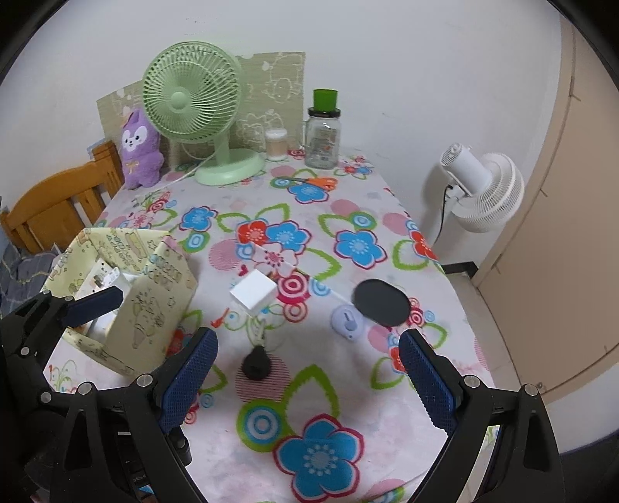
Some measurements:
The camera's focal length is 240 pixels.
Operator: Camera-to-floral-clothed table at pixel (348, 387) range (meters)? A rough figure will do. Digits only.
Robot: 0.22
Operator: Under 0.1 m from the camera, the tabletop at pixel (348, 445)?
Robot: No
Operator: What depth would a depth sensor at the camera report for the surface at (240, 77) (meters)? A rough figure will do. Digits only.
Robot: 0.29
